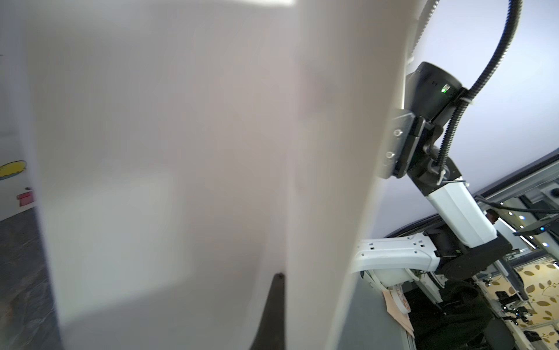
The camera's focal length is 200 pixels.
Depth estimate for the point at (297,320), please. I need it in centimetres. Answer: 20.5 cm
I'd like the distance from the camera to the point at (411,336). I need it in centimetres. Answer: 72.7 cm
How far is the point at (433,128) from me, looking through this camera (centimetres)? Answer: 26.0 cm
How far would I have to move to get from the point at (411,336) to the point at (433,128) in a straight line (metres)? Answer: 0.829 m
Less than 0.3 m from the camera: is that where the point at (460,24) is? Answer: No
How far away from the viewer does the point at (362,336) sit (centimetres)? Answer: 55.0 cm
